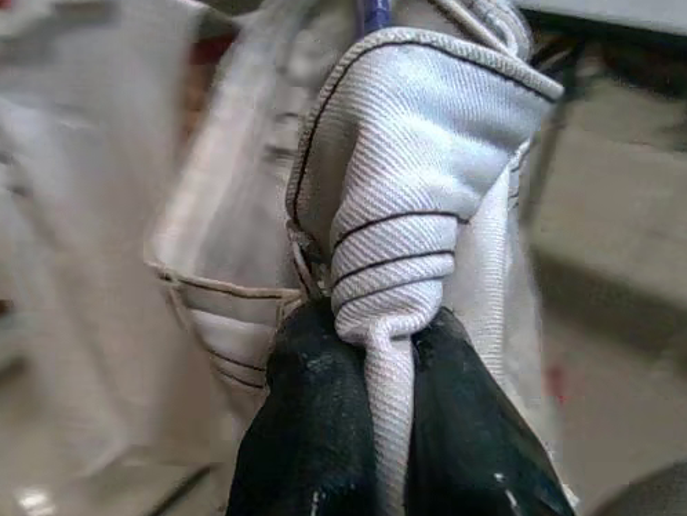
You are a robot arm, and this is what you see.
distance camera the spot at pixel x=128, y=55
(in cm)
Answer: ~42.5 centimetres
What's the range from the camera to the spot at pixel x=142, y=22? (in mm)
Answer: ~408 millimetres
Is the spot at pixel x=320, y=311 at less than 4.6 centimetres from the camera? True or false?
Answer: false
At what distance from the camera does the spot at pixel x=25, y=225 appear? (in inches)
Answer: ~19.8 inches
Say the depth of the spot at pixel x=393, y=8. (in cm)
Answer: ~10.6 centimetres
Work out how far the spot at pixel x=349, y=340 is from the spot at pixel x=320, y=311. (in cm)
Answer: ~0.7 centimetres
